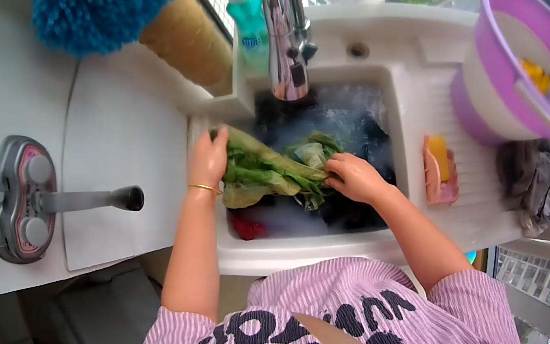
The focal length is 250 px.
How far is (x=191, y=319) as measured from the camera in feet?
1.004

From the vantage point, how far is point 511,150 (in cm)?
41.1

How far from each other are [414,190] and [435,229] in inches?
6.04

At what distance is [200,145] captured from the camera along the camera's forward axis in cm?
41.5

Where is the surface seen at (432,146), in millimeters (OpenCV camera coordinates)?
(345, -56, 467)

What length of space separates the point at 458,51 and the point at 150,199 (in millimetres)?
826

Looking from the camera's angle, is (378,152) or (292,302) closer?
(292,302)

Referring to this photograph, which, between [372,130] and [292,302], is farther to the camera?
[372,130]

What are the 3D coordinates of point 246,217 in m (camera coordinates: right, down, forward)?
(-0.070, 0.111, 0.609)

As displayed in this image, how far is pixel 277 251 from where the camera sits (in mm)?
565

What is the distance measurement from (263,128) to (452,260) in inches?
20.58

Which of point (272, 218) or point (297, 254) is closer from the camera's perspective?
point (297, 254)

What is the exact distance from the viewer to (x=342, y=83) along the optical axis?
0.599 m

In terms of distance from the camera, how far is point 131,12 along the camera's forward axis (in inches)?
7.95

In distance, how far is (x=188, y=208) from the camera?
15.21 inches

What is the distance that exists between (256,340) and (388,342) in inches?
5.47

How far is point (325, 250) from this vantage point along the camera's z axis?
0.558 meters

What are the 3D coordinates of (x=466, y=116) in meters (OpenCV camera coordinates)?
(0.475, -0.140, 0.479)

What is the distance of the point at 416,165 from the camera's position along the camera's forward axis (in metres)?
0.498

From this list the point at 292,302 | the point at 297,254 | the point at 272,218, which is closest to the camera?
the point at 292,302

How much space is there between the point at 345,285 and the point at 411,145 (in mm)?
354

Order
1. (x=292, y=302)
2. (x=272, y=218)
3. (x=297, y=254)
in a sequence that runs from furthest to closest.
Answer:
1. (x=272, y=218)
2. (x=297, y=254)
3. (x=292, y=302)

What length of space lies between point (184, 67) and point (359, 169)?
0.405 m
